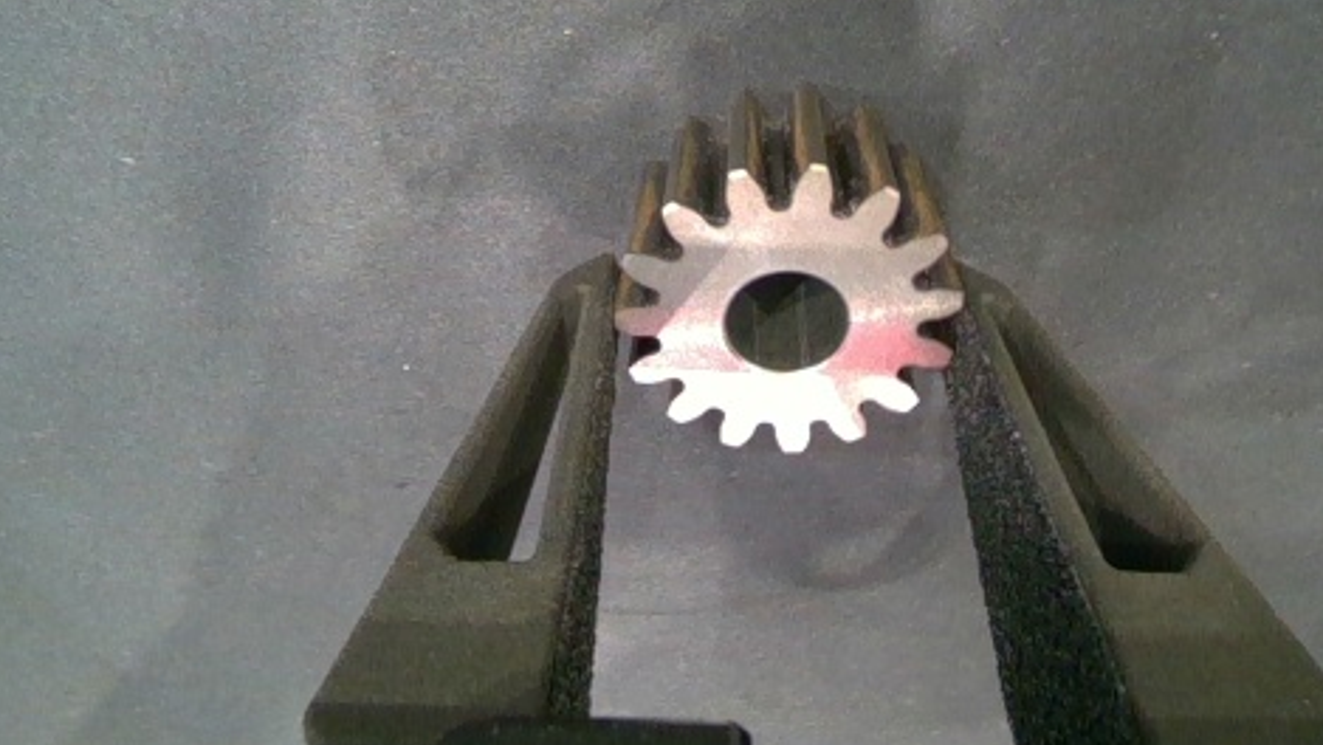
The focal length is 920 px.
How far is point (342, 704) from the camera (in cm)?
6.6
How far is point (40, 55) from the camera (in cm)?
11.9
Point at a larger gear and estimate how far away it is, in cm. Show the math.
Pixel: (729, 292)
Endpoints: (615, 318), (942, 227)
Size in the image = √((942 − 615)² + (318 − 227)²) = 339 px
Actual size ≈ 4.0 cm
Distance = focal length × actual size ÷ size in the image = 920 × 4.0 ÷ 339 = 10.9 cm
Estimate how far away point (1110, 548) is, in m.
0.086
